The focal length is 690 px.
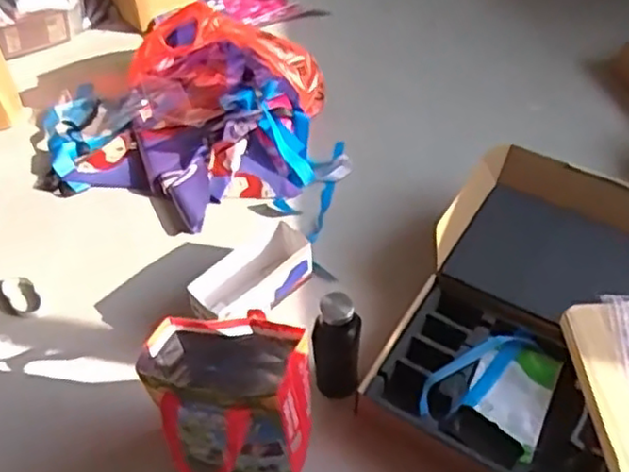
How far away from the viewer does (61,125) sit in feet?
4.918

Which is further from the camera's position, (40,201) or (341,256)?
(40,201)

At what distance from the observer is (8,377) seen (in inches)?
45.25

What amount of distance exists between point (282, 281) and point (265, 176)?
0.294 metres

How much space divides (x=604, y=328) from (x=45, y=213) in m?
1.187

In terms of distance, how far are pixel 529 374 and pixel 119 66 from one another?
1.176 m

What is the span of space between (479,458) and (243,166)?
719mm

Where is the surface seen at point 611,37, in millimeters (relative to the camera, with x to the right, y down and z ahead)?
(714, -477, 1665)

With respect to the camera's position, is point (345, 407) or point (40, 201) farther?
point (40, 201)

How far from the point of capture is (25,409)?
1118 mm

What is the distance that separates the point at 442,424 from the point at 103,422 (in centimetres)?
52.7

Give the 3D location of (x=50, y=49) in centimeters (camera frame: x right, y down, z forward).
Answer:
(-63.7, -45.0, 166.2)

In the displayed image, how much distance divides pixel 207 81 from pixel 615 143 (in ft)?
3.001

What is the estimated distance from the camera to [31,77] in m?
1.652

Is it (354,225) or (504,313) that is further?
(354,225)

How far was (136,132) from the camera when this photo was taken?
1457 millimetres

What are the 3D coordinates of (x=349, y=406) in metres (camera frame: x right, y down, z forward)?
(0.054, 0.262, 1.065)

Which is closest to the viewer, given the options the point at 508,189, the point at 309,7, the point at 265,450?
the point at 265,450

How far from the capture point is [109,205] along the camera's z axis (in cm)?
142.6

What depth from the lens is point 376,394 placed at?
102.7cm

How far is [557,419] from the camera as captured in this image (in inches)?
40.60

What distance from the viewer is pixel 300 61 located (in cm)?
145.1

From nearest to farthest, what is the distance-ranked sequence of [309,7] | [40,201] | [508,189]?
[508,189] < [40,201] < [309,7]
